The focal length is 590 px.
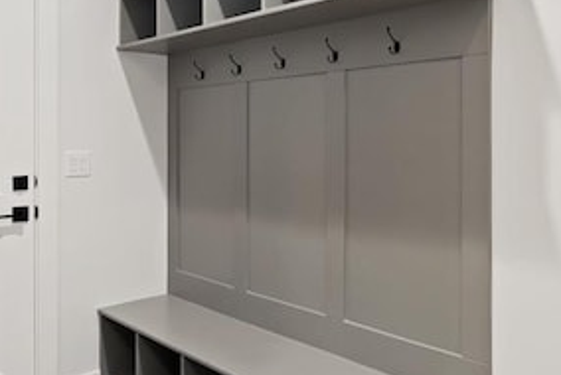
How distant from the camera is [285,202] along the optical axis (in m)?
2.52

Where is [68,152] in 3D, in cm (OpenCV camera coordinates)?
(-98, -17, 276)

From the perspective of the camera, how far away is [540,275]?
1.79m

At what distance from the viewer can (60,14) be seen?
2.68 m

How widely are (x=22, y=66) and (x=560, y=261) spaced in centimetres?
225

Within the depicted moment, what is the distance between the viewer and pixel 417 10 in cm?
198

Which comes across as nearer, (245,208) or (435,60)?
(435,60)

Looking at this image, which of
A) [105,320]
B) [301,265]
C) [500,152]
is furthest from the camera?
[105,320]

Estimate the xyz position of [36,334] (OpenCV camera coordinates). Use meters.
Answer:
(-1.09, 0.64, 2.74)

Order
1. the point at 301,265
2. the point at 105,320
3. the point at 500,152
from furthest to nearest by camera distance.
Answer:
the point at 105,320
the point at 301,265
the point at 500,152

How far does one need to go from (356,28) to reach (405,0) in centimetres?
28

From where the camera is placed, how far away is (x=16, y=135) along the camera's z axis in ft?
8.50

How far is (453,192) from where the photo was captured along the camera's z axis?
1.96 m

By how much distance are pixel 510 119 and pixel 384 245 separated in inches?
25.1

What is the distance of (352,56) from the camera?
219cm

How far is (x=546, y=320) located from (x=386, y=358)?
59 cm

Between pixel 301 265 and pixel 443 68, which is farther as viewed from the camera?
pixel 301 265

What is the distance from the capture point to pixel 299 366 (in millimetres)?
2254

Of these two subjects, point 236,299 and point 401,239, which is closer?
point 401,239

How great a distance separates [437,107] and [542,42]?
390 mm

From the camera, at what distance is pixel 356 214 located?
2242 mm

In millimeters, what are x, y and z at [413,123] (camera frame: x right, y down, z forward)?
(461, -226, 2035)

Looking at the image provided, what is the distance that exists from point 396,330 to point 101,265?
4.91ft
